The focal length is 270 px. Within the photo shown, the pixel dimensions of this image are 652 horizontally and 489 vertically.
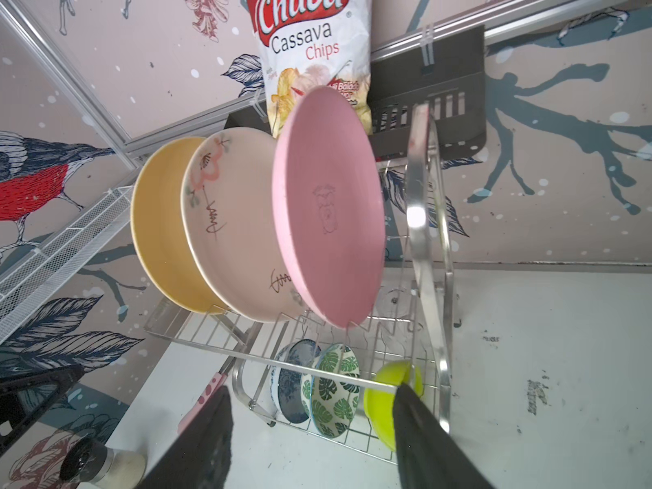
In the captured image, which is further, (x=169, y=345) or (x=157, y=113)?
(x=169, y=345)

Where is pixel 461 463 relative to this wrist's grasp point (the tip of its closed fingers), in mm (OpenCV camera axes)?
(36, -3, -31)

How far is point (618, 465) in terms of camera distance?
349 mm

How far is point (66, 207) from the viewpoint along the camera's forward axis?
0.608 metres

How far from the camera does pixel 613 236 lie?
0.492 meters

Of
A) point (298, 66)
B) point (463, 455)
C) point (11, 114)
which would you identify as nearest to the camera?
point (463, 455)

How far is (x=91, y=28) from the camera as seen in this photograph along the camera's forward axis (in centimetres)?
51.8

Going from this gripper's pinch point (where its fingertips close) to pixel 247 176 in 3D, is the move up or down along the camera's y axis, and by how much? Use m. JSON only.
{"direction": "up", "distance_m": 0.119}

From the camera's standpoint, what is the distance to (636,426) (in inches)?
14.41

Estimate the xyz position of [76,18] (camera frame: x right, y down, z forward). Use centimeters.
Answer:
(-49.1, -41.7, 51.2)

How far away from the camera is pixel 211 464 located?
0.074 metres

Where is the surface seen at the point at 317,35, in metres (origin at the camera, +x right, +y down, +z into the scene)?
(-0.011, -0.240, 0.332)

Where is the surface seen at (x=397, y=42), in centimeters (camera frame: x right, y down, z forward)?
(9.2, -24.6, 35.8)

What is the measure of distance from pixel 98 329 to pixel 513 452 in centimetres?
86.9

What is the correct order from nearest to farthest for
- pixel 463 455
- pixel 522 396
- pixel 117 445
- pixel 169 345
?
pixel 463 455, pixel 522 396, pixel 117 445, pixel 169 345

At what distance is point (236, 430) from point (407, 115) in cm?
60.2

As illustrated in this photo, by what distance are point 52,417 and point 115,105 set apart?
2.236ft

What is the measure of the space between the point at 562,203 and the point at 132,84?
0.874 m

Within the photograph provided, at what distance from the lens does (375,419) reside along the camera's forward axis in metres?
0.359

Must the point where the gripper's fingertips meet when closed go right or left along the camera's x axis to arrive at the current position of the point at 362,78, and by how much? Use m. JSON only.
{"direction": "right", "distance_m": 0.050}

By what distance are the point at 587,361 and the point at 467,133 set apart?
38.4 centimetres

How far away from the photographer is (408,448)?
0.082m

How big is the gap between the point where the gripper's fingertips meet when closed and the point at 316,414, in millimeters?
376

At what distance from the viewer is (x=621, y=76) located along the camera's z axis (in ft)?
1.156

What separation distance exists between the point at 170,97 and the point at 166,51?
0.289 ft

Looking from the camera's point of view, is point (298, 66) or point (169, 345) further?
point (169, 345)

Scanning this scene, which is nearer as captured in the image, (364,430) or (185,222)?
(185,222)
